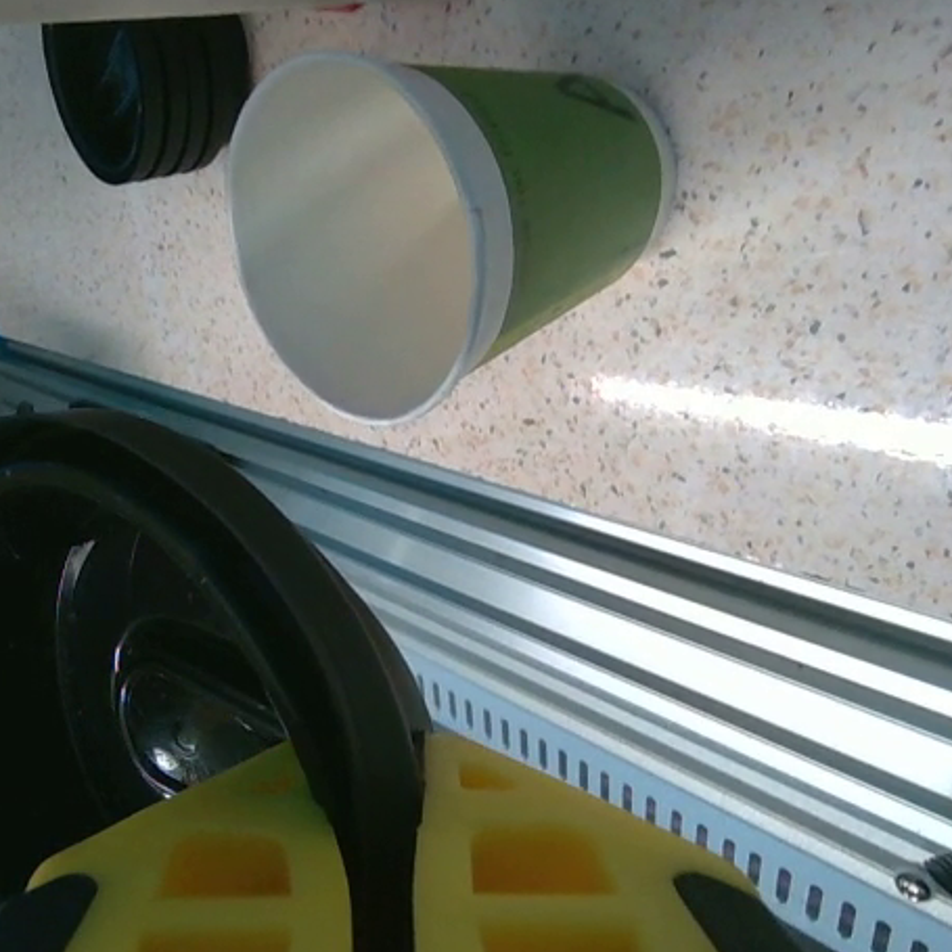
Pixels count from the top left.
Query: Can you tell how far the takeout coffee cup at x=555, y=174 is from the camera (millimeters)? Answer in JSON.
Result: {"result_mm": 190}
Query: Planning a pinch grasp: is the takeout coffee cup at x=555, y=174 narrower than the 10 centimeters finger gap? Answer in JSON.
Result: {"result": true}
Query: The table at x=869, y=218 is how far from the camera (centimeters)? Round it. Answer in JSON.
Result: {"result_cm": 21}
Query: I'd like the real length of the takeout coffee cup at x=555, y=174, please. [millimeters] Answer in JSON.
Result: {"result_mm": 115}
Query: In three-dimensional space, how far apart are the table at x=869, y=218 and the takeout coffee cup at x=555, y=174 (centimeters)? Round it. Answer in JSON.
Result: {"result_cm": 9}
